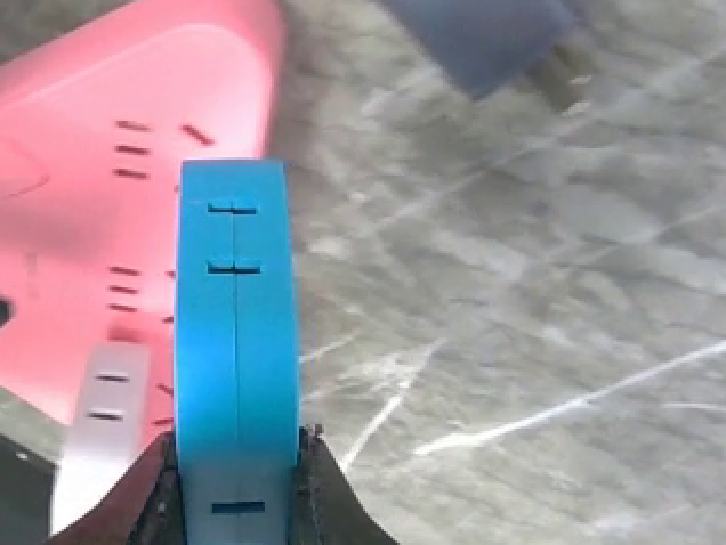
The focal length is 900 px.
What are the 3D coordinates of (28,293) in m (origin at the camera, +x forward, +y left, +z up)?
(0.227, 0.087, -0.005)

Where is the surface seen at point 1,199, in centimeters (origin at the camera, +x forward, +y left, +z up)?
(21.0, 8.7, 1.8)

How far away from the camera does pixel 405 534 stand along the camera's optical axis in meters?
0.317

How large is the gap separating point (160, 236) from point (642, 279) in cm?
12.3

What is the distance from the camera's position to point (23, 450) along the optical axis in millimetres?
333

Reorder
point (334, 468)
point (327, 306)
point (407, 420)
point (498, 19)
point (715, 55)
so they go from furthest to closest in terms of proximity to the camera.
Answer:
point (407, 420) > point (327, 306) > point (715, 55) > point (498, 19) > point (334, 468)

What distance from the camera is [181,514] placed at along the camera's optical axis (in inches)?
3.99

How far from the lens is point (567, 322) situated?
250 millimetres

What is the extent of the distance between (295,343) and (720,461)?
0.643 ft

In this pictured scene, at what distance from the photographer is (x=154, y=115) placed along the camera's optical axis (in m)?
0.197

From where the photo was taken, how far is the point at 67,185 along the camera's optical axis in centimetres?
20.8

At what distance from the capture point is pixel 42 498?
1.132 feet

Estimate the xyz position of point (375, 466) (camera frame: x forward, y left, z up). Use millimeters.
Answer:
(298, -4, -65)

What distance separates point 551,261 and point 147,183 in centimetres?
10.5

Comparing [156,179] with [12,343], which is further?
[12,343]

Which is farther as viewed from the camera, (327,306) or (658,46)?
(327,306)

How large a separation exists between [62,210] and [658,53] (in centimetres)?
13.9

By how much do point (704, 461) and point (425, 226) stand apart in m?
0.111

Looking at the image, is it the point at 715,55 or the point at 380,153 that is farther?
the point at 380,153

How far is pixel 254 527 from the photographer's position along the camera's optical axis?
9.8cm

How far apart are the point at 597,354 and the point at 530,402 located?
0.026 m

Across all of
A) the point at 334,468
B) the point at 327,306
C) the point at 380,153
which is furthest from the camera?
the point at 327,306

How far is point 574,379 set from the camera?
26.1cm
